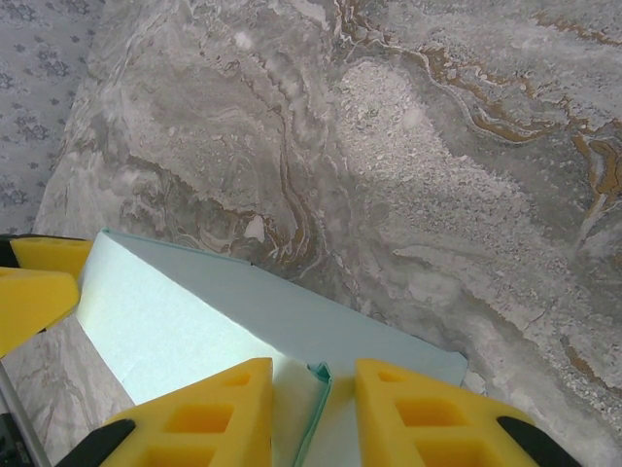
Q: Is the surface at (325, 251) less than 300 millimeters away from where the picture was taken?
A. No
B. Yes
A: B.
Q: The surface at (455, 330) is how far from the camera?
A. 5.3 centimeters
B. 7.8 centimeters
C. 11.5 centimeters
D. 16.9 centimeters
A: D.
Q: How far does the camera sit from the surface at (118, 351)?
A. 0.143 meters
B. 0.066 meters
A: A.
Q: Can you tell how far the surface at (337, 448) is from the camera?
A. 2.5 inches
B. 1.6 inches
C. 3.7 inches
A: C.
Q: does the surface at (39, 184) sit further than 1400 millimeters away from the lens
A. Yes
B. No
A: B.
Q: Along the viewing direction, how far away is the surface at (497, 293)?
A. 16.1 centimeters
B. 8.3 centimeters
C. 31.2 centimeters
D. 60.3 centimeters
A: A.
